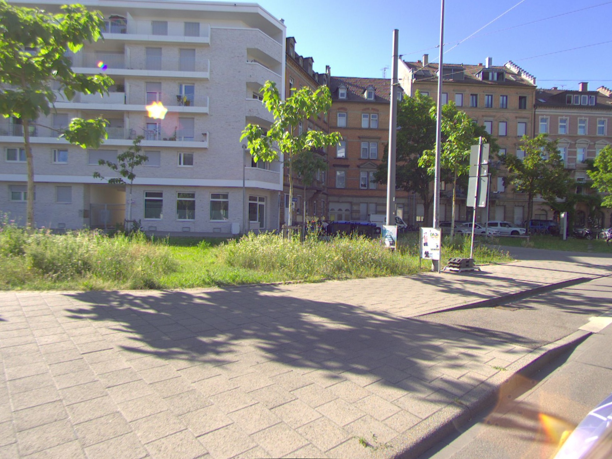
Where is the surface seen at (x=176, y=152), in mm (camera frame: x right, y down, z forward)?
(-10743, -6184, 31205)

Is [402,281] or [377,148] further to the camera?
[377,148]

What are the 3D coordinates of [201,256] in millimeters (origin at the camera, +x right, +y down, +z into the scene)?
(-3387, 840, 12234)

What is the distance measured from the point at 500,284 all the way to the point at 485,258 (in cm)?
586

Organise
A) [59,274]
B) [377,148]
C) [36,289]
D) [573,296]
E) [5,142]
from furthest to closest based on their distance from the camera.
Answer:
[377,148] > [5,142] > [573,296] > [59,274] > [36,289]

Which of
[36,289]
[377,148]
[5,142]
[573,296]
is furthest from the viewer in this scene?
[377,148]

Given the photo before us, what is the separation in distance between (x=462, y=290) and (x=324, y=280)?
2.96 metres

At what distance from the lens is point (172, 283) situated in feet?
23.5

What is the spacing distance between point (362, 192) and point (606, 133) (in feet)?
106

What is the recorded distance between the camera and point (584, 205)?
49557mm

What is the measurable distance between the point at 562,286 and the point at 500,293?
2.85 m

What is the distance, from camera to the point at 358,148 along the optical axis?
47305mm

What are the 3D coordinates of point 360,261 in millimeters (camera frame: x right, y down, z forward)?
(1471, 848, 10411)

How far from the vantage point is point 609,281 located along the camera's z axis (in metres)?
11.2

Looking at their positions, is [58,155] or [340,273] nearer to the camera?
[340,273]

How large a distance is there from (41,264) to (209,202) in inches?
982

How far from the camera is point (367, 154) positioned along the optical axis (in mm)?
47707

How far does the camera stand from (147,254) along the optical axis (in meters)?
9.14

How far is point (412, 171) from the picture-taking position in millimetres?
29037

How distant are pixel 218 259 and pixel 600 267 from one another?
544 inches

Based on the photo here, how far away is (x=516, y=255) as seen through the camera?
17.6m

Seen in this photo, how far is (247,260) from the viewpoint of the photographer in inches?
387

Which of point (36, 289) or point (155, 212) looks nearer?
point (36, 289)
